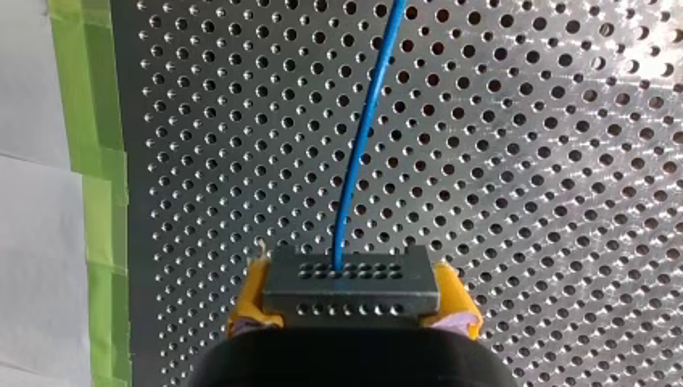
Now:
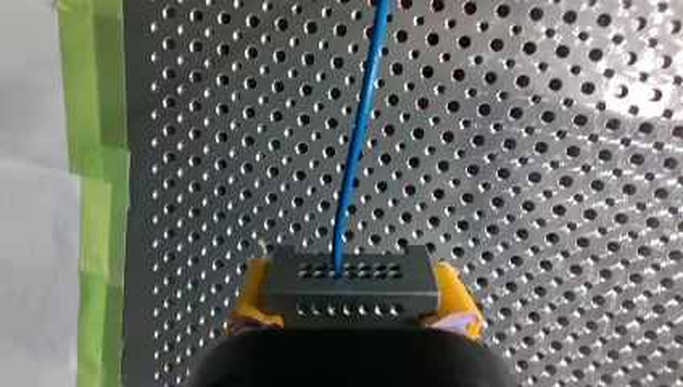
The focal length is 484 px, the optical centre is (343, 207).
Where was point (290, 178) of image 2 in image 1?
[278, 177]
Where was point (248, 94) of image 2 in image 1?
[235, 97]
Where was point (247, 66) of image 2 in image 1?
[232, 72]
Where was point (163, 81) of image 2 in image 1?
[153, 86]
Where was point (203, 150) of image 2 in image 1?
[194, 151]
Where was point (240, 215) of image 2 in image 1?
[232, 210]
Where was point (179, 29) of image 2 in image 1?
[167, 37]
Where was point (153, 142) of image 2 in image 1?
[147, 143]
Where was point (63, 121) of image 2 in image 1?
[62, 123]
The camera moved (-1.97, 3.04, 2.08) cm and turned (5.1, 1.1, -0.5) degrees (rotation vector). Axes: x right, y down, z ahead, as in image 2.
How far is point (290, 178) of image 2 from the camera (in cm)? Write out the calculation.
In image 1: (278, 177)
Lens distortion: small
With the camera's turn undone = (278, 177) rotated by (-5.1, -1.1, 0.5) degrees = (269, 219)
Shift in y = 219 - 178 = 41 px
Pixels from centre = 219 - 207 = 12 px
Depth = (focal length * move down - pixels from centre * move ahead) / shift = (484 * 3.04 - 12 * 2.08) / 41 = (1471.36 - 24.96) / 41 = 1446.4 / 41 = 35.3 cm
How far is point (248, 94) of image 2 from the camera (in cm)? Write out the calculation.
In image 1: (235, 97)
Lens distortion: small
With the camera's turn undone = (235, 97) rotated by (-5.1, -1.1, 0.5) degrees = (228, 140)
Shift in y = 140 - 94 = 46 px
Pixels from centre = 140 - 207 = -67 px
Depth = (focal length * move down - pixels from centre * move ahead) / shift = (484 * 3.04 - (-67) * 2.08) / 46 = (1471.36 - (-139.36)) / 46 = 1610.72 / 46 = 35.0 cm
